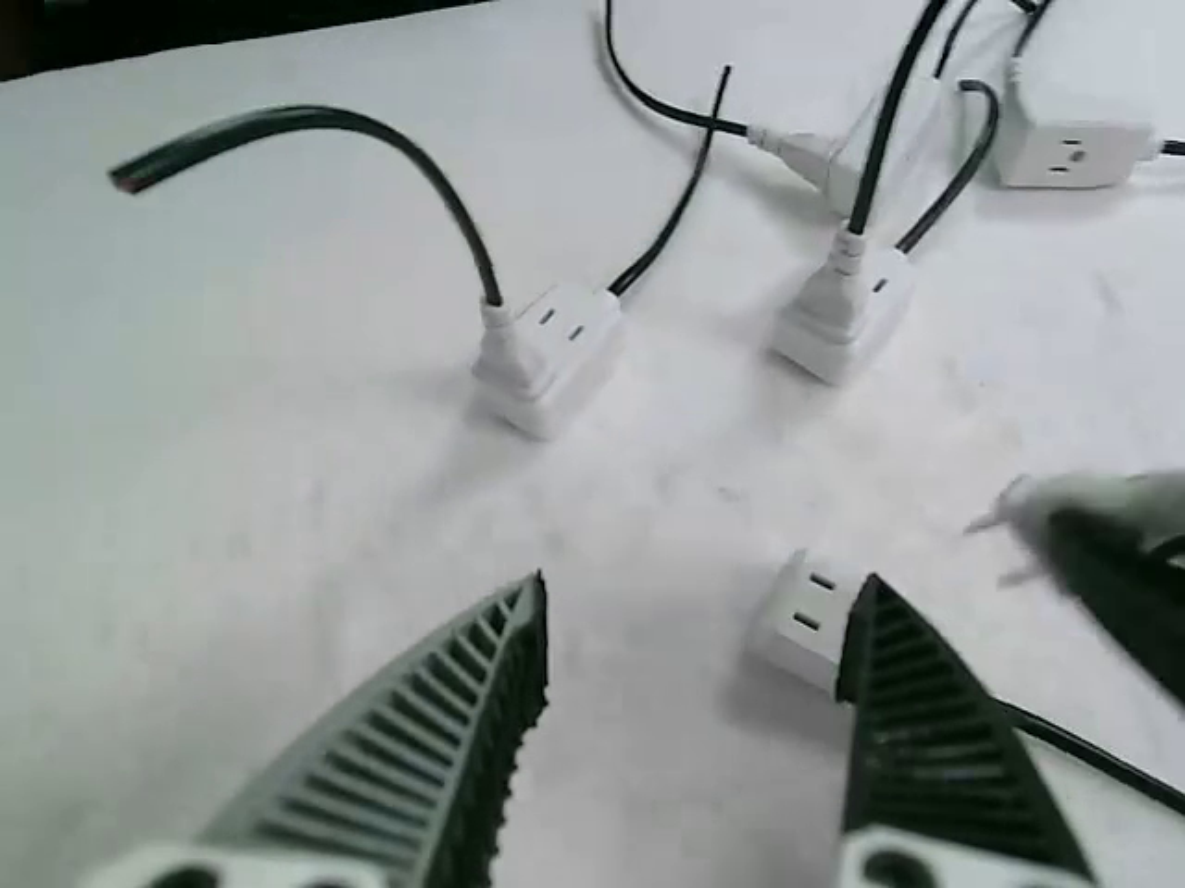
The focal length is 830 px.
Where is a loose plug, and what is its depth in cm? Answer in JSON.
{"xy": [1093, 496], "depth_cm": 15.0}
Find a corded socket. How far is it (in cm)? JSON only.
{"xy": [550, 352], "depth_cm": 25.9}
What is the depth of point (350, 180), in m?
0.33
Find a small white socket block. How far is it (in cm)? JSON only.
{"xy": [810, 618], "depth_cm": 20.9}
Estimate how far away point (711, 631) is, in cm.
23.4
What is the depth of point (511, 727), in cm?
10.6
